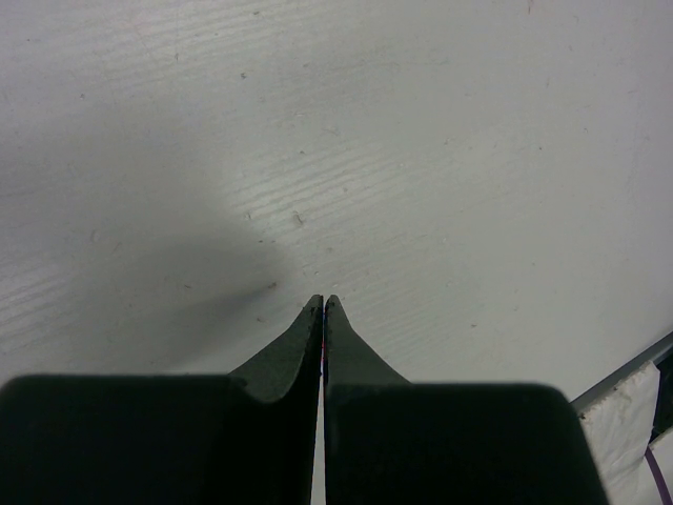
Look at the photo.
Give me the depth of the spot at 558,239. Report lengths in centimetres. Approx. 24.0 centimetres.
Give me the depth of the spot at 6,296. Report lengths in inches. Approx. 5.1 inches.
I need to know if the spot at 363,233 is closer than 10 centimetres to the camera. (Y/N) N.
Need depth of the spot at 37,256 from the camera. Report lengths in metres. Approx. 0.129 metres.
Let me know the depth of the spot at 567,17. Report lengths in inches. Approx. 7.6 inches.
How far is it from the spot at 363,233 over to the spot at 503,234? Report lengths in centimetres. Approx. 8.6 centimetres.
